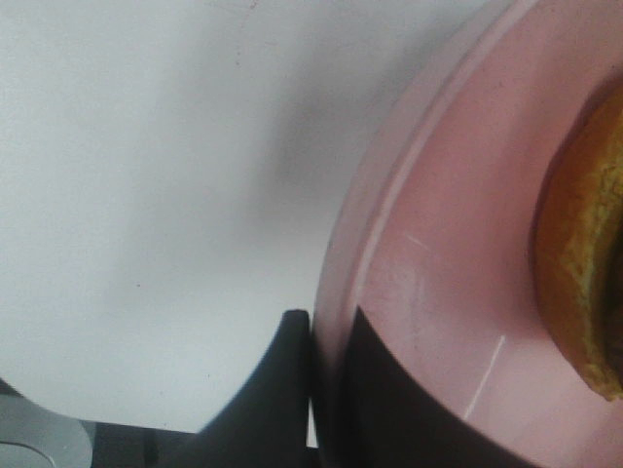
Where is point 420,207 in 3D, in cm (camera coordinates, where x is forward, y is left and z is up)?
(12.6, -2.8, 0.2)

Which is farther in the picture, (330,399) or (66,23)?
(66,23)

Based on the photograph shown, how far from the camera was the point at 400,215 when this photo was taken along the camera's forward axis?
0.405ft

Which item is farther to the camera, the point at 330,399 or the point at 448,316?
the point at 448,316

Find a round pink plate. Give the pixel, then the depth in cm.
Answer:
[458, 292], 13.9 cm

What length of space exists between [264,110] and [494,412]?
0.131 metres

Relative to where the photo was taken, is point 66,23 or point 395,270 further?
point 66,23

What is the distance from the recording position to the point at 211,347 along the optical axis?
8.23 inches

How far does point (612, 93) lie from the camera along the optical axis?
0.140 meters

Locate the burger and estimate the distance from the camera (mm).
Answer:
(584, 244), 133 mm

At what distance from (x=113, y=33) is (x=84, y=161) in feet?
0.147

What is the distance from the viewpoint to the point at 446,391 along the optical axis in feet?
0.467

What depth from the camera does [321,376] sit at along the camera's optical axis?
9.7cm

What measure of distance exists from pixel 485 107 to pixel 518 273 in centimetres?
5.2

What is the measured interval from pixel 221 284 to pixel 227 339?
0.026 metres

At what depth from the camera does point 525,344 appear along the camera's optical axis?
151 millimetres

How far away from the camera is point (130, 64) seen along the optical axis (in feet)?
0.556

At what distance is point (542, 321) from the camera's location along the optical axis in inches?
5.96

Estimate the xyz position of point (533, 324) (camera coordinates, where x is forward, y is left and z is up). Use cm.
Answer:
(15.1, -6.8, -3.3)
